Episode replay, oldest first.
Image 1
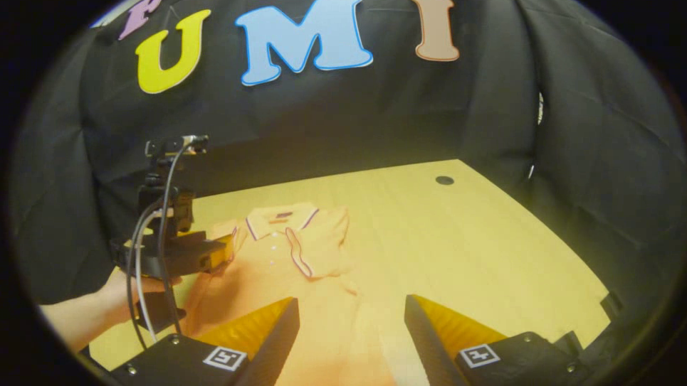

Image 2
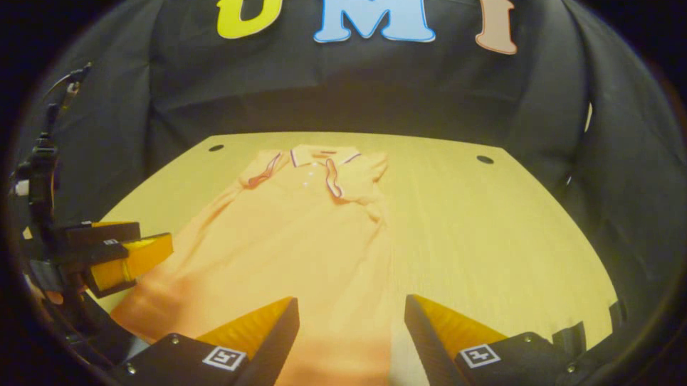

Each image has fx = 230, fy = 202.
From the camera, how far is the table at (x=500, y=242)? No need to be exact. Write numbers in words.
Thirty centimetres
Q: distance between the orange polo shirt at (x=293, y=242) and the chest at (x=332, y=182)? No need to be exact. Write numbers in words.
Sixteen centimetres
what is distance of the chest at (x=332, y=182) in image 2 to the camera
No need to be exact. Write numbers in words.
Forty-three centimetres
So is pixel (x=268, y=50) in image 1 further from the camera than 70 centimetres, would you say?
No
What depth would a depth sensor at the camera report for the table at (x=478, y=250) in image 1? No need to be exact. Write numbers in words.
Thirty-seven centimetres
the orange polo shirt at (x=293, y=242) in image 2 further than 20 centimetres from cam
Yes
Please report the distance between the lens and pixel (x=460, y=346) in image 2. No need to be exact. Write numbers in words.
Seven centimetres
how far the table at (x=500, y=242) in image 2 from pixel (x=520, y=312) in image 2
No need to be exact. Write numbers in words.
Fifteen centimetres
